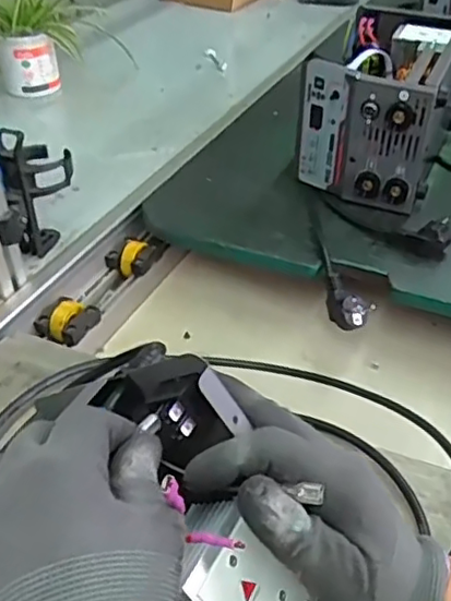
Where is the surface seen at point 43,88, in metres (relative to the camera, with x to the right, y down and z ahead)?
(-0.301, -0.350, 1.169)

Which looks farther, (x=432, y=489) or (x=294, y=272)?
(x=294, y=272)

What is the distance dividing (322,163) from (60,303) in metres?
0.369

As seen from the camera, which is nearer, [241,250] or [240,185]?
[241,250]

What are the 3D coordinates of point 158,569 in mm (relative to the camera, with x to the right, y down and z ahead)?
(-26, 103, 253)

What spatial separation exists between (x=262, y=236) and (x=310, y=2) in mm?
996

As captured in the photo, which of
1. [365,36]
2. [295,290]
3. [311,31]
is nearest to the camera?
[295,290]

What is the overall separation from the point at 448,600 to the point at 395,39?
79.8 centimetres

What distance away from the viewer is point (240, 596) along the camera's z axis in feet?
1.064

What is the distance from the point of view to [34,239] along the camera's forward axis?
78.0 cm

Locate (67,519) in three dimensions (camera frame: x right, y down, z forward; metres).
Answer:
(-0.057, 0.079, 0.241)

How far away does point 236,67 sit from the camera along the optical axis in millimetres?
1497

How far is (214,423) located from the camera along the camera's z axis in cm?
33.3

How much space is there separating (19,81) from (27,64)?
0.033 m

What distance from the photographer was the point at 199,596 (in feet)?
1.006

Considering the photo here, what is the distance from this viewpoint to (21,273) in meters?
0.748

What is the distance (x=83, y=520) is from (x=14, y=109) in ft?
3.423

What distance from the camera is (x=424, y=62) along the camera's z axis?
902mm

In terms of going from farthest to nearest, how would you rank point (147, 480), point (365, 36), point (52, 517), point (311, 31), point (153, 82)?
point (311, 31) > point (153, 82) > point (365, 36) > point (147, 480) > point (52, 517)

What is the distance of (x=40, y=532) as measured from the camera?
24.0cm

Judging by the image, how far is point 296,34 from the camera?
1.444 m

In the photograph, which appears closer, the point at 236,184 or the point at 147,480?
the point at 147,480

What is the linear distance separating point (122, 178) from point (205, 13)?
72.9cm
